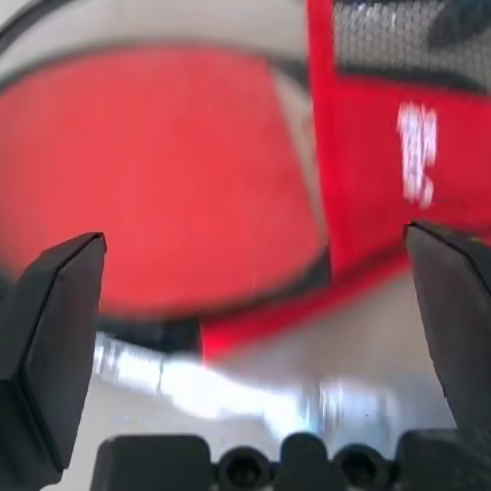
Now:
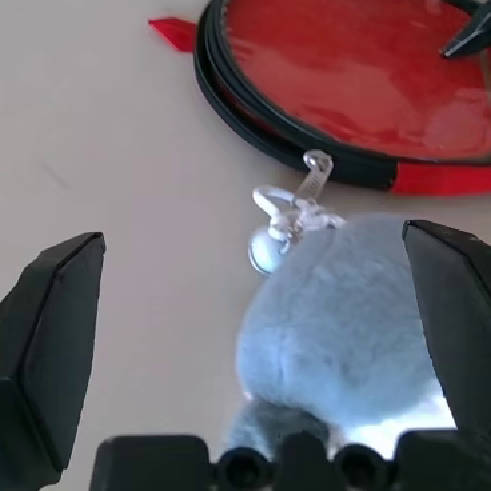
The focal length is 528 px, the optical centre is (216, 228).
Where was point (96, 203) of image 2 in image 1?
hidden
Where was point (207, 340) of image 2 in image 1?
out of view
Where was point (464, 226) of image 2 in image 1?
out of view
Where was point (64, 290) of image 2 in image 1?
on the gripper
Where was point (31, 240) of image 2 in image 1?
hidden
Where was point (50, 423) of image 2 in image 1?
on the gripper
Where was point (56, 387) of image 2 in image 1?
on the gripper
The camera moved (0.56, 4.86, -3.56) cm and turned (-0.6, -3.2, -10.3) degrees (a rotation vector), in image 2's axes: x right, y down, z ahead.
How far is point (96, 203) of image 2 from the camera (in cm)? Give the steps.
In image 1: hidden, so can't triangulate
Depth by eye ≈ 23.0 cm
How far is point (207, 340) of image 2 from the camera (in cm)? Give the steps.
In image 1: out of view, so can't triangulate
Depth by eye ≈ 20.4 cm
